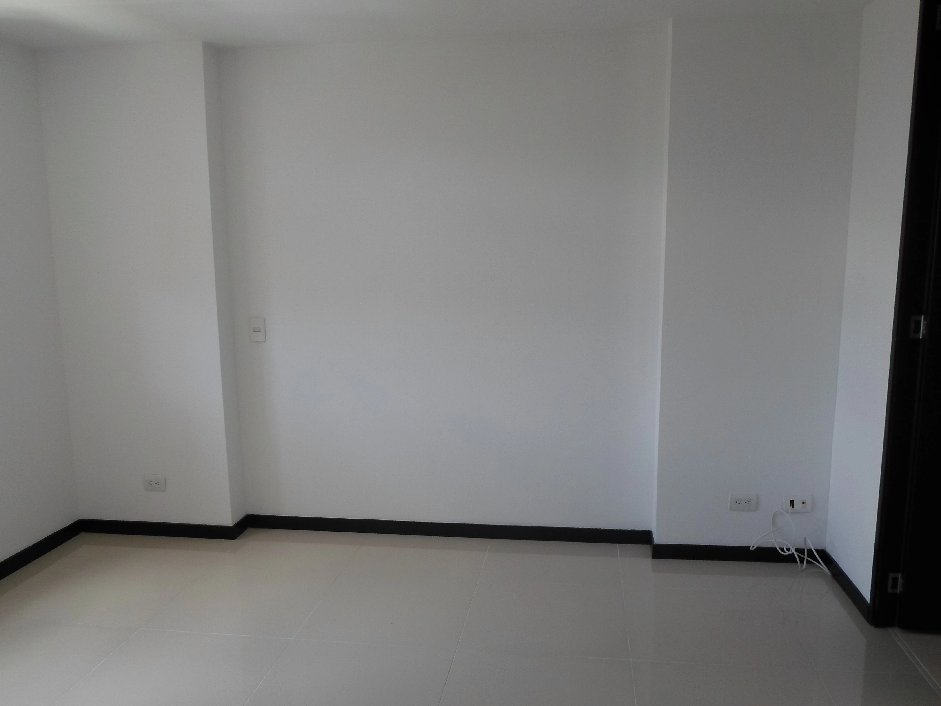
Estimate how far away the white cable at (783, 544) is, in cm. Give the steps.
Edges: (751, 543), (829, 572)
Physical span ≈ 36.2 cm
Apparent span = √((829 - 751)² + (572 - 543)²) = 83 px
Focal length ≈ 750 px
Depth = focal length × physical span / apparent span = 750 × 36.2 / 83 = 327.1 cm
